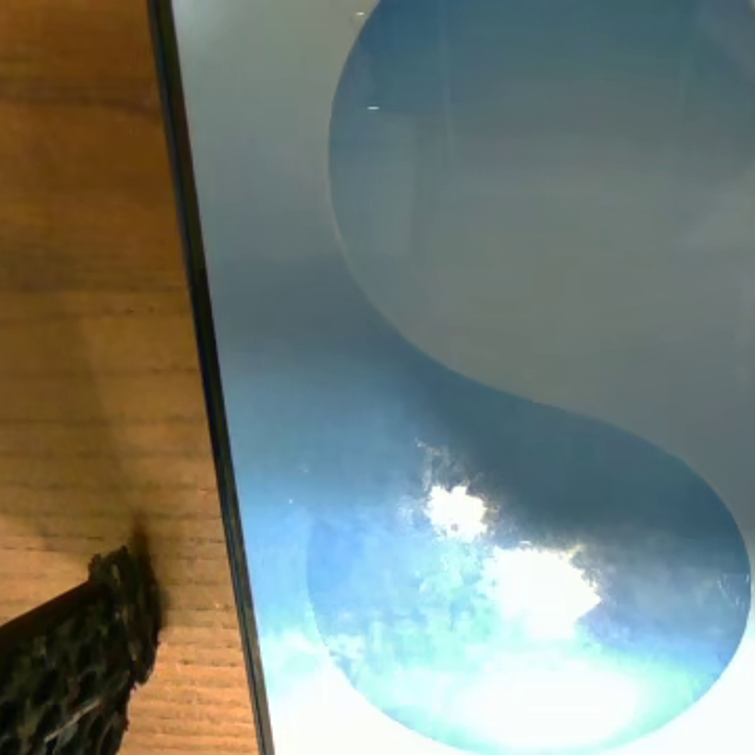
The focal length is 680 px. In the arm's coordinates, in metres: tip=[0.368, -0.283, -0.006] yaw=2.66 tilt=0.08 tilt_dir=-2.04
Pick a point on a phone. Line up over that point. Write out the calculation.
Phone: pixel (565, 212)
Spot straight below the gripper: (463, 619)
Error right in the picture ≈ 0.010 m
Error up in the picture ≈ 0.056 m
Picture right, in the arm's axes = (cos(yaw), sin(yaw)) = (cos(2.66), sin(2.66)) = (-0.886, 0.463)
Picture up, in the arm's axes = (-sin(yaw), cos(yaw)) = (-0.463, -0.886)
Move = error right × picture right + error up × picture up = 0.010 × (-0.886, 0.463) + 0.056 × (-0.463, -0.886) = (-0.035, -0.045) m
Goal = tip + move = (0.368, -0.283) + (-0.035, -0.045) = (0.333, -0.328) m
Distance to move = √((-0.035)² + (-0.045)²) = 0.057 m
Lined up already (within 0.02 m)? 0.057 ≥ 0.02, so no
